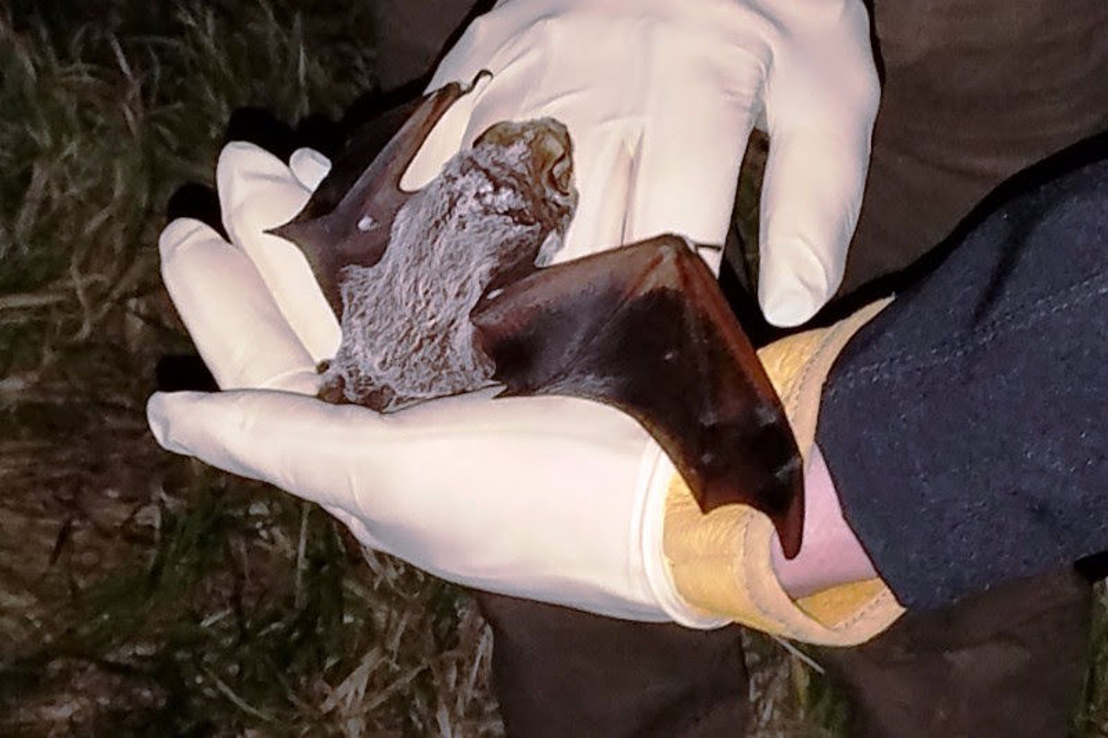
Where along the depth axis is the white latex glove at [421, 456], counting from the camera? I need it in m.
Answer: 0.536 m
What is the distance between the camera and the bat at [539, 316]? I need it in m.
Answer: 0.543 m
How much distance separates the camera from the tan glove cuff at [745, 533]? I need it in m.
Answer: 0.494 m
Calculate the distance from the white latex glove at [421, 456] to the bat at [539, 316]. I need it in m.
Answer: 0.050 m
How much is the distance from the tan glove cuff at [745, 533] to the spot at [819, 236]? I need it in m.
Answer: 0.093 m
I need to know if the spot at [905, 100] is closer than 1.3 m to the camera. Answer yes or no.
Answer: Yes
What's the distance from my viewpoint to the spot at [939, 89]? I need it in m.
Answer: 0.607 m
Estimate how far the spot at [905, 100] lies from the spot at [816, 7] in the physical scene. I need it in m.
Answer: 0.054 m
